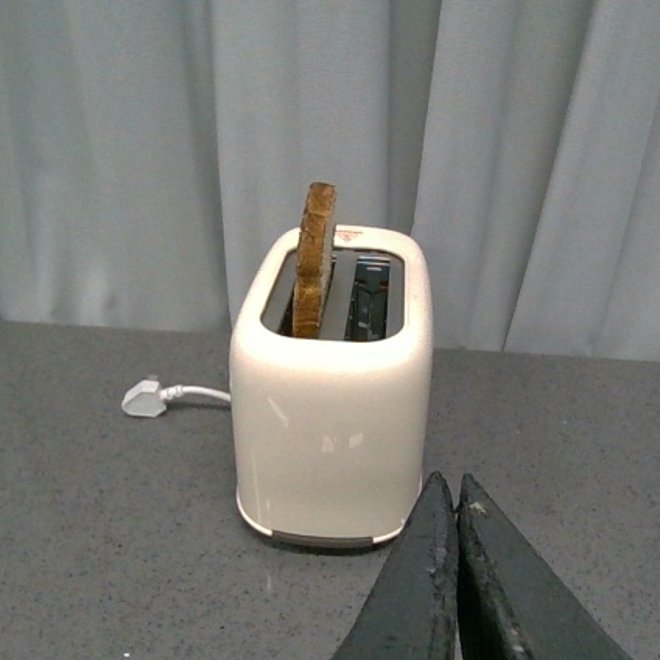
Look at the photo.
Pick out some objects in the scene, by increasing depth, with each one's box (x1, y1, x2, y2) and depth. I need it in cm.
brown bread slice: [293, 182, 336, 338]; 36.0 cm
cream toaster: [229, 226, 433, 548]; 38.0 cm
white power plug: [121, 377, 230, 417]; 55.6 cm

